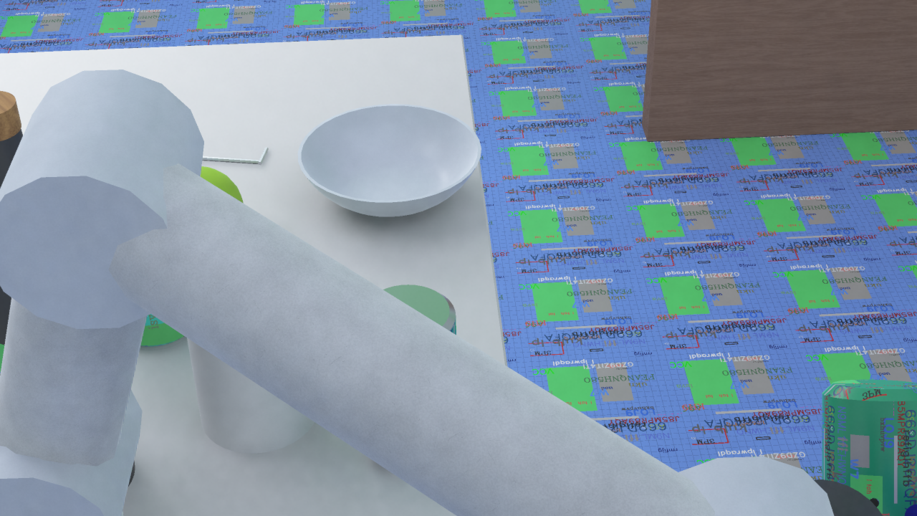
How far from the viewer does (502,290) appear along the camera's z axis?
8.327 feet

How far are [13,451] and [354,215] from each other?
54.5 centimetres

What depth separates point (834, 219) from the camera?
8.865 ft

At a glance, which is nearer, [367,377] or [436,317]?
[367,377]

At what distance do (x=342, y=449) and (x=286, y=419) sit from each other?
4.6cm

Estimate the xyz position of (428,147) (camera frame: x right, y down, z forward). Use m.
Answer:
(-0.028, -0.102, 1.297)

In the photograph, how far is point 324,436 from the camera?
1.013m

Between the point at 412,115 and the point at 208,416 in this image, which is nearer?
the point at 208,416

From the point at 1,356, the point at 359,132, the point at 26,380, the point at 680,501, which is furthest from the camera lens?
the point at 359,132

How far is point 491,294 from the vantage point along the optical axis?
1.144m

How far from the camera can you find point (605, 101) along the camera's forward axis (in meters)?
3.073

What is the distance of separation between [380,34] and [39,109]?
270.1 centimetres

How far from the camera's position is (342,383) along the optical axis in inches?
23.41

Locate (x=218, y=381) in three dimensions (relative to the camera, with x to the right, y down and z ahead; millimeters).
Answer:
(-165, 85, 965)

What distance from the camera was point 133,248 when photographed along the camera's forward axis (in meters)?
0.626

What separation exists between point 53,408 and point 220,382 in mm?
264

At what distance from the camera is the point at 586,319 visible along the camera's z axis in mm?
2469
